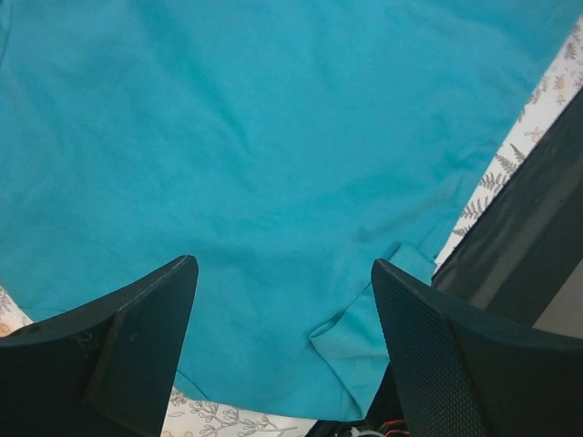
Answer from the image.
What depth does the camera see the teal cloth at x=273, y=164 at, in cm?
32.3 centimeters
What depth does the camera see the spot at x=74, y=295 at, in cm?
30.0 centimeters
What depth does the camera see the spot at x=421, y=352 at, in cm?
9.3 centimeters
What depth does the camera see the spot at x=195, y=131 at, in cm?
31.1 centimeters
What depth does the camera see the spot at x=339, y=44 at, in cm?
33.0 centimeters
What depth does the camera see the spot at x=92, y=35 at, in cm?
29.5 centimeters
